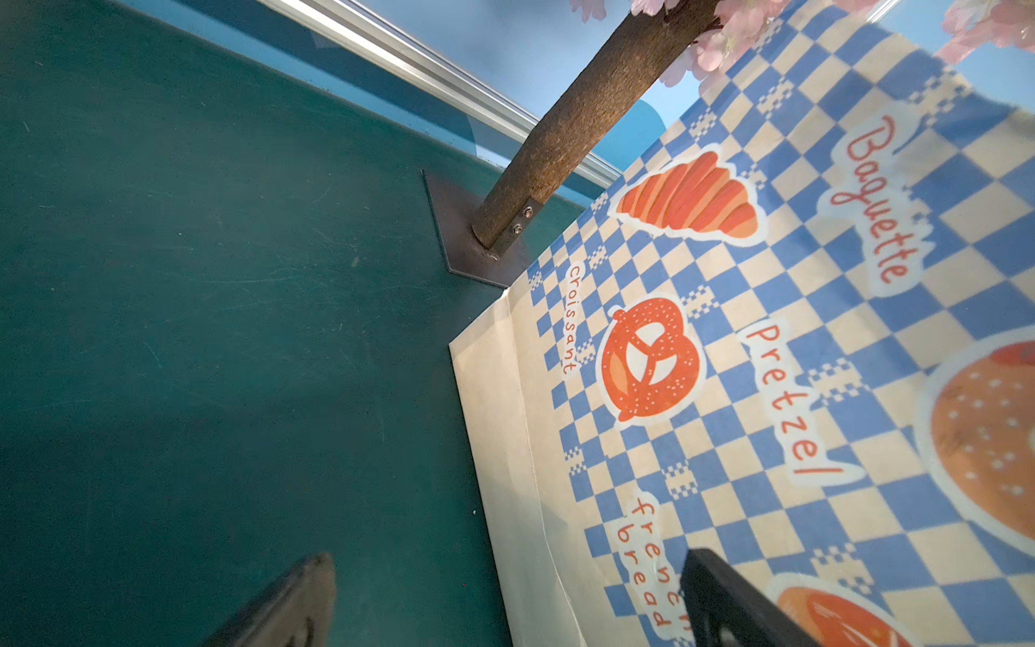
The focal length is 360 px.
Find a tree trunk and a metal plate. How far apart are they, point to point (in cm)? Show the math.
Tree trunk: pixel (648, 41), depth ≈ 27.5 cm
Metal plate: pixel (454, 203), depth ≈ 40.5 cm
Offset in the image plane ≈ 18.1 cm
Depth offset = 40.5 - 27.5 = 13.0 cm
Total distance = sqrt(offset in the image plane^2 + depth offset^2) = sqrt(18.1^2 + 13.0^2) = 22.3 cm
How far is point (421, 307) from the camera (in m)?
0.302
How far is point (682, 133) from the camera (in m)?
0.174
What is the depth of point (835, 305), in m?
0.120
